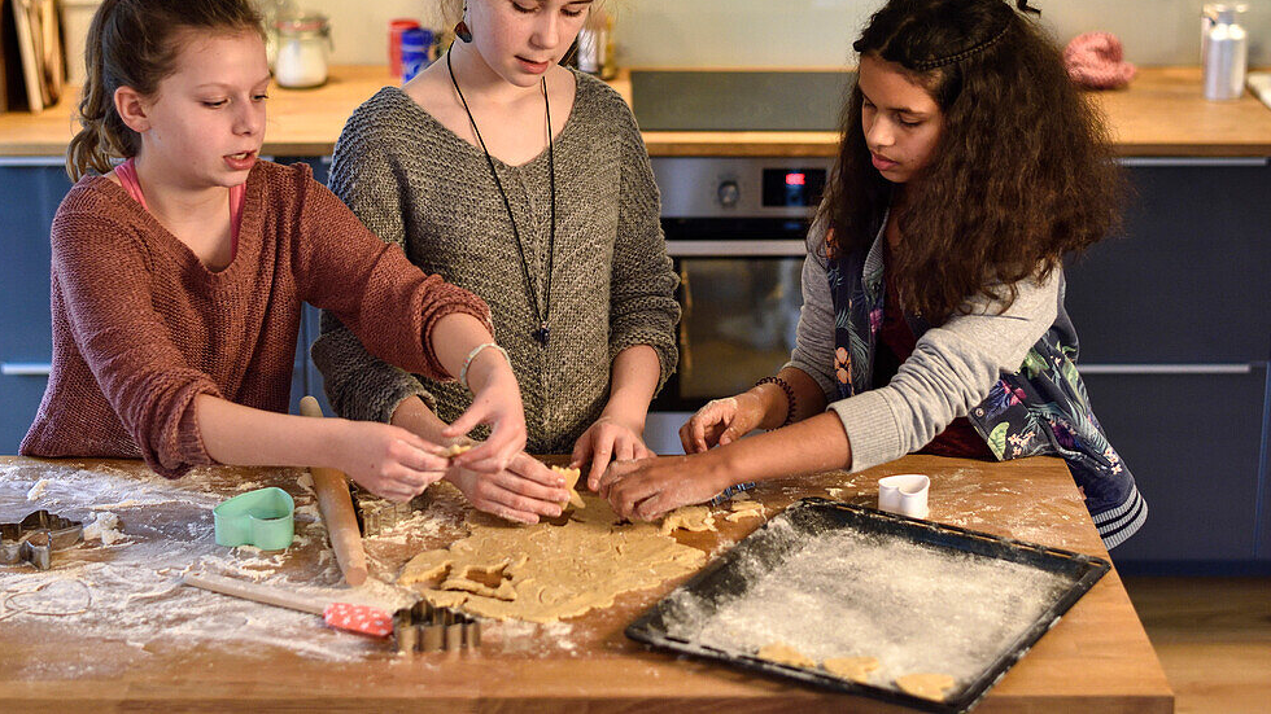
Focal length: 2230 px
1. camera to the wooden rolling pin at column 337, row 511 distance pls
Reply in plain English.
From where the picture was taken, the wooden rolling pin at column 337, row 511 is about 199.5 cm away.
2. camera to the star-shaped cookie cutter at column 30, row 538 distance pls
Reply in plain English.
From where the picture was taken, the star-shaped cookie cutter at column 30, row 538 is about 194.3 cm away.
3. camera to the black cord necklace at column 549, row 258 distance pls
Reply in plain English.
From where the picture was taken, the black cord necklace at column 549, row 258 is about 229.5 cm away.
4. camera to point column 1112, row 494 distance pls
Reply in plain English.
From where the picture was taken, point column 1112, row 494 is about 222.8 cm away.
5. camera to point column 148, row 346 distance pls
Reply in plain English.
From where the picture was taken, point column 148, row 346 is about 199.0 cm away.
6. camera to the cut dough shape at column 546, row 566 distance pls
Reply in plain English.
From where the picture was taken, the cut dough shape at column 546, row 566 is about 193.3 cm away.
